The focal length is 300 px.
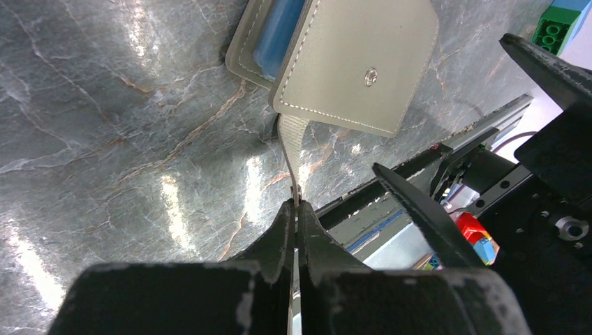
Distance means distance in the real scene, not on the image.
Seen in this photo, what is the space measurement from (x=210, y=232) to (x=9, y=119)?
0.10 metres

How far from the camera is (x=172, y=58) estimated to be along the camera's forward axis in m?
0.10

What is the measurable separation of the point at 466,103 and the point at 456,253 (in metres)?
0.23

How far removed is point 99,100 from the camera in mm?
90

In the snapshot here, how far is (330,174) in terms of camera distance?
21.1 cm

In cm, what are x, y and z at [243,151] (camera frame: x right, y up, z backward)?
(-2.7, 0.8, -14.3)

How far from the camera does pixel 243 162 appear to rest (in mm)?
146

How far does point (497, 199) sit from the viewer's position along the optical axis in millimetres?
201

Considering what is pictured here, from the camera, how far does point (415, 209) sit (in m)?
0.17

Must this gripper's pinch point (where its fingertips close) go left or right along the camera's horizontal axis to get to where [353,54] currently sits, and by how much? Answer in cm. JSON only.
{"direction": "right", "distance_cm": 2.3}

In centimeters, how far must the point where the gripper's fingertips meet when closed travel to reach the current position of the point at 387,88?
7.5

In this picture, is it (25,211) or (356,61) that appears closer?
(25,211)

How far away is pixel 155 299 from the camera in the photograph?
0.101 ft

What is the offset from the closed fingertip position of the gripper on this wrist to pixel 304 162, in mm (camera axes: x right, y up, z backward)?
(4, 22, -32)

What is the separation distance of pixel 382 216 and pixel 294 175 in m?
0.21

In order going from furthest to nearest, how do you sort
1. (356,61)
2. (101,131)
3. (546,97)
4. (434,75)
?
(546,97)
(434,75)
(356,61)
(101,131)

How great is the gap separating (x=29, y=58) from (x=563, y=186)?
0.24 meters

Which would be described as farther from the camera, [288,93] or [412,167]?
[412,167]

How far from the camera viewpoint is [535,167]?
18.1 centimetres

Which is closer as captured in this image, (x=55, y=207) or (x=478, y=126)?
(x=55, y=207)

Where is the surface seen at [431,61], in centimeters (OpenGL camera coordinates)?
(9.7, 8.0, -22.4)

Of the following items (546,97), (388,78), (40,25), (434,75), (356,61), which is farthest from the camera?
(546,97)

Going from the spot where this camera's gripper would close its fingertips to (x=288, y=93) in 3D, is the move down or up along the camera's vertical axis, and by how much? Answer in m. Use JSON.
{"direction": "up", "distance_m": 0.045}

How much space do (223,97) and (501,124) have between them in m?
0.57

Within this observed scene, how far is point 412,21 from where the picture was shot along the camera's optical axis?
0.15 meters

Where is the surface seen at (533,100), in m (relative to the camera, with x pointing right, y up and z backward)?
(0.491, 0.145, -0.632)

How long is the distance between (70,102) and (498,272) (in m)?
0.22
